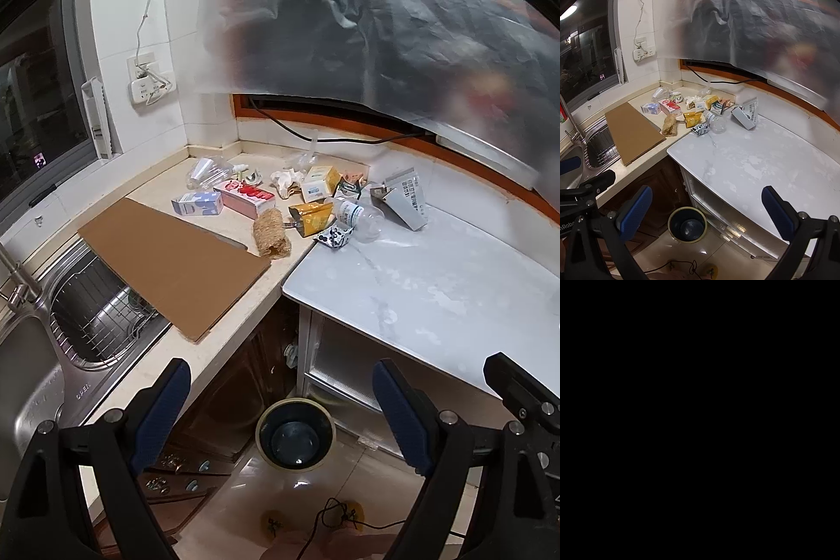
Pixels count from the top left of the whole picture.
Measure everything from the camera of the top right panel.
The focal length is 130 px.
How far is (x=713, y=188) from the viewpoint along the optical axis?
30.3 cm

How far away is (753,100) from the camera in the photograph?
0.499m

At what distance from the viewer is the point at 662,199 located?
57.4cm

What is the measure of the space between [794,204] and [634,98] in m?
0.924

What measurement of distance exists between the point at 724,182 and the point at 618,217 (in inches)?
11.08

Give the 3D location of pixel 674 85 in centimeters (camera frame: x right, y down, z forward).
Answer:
(-16.0, -34.1, 76.4)

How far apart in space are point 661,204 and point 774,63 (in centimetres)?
77.1

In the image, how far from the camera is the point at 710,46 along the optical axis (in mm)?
444

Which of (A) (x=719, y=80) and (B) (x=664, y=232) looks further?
(B) (x=664, y=232)

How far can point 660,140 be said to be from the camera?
0.420 meters

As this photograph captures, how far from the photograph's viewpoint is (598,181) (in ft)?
0.325

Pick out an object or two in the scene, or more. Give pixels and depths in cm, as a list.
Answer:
- white table [760, 163]: 34.5 cm
- bin [687, 224]: 84.7 cm

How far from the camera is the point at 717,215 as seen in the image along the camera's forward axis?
51.3cm

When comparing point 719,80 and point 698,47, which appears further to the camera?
point 719,80

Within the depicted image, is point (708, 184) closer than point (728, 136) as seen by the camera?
Yes

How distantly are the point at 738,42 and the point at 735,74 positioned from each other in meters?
0.157

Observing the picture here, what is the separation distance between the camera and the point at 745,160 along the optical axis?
359 mm

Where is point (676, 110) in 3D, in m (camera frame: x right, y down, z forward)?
(-0.093, -0.118, 0.516)
